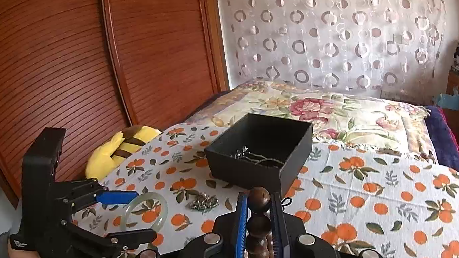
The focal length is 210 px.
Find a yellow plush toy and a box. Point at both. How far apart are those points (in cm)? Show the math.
Yellow plush toy: pixel (126, 142), depth: about 60.1 cm
Box: pixel (283, 139), depth: about 35.9 cm
Gap in the image plane: about 49.4 cm
Depth gap = 60.1 - 35.9 = 24.2 cm
Distance = sqrt(gap in the image plane^2 + depth gap^2) = sqrt(49.4^2 + 24.2^2) = 55.0 cm
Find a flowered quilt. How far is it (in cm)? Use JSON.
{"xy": [374, 122], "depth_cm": 94.4}
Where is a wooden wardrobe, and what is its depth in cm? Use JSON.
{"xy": [104, 18], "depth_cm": 57.4}
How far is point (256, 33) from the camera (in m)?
1.982
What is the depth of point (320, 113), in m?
1.088
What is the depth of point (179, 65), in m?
1.081
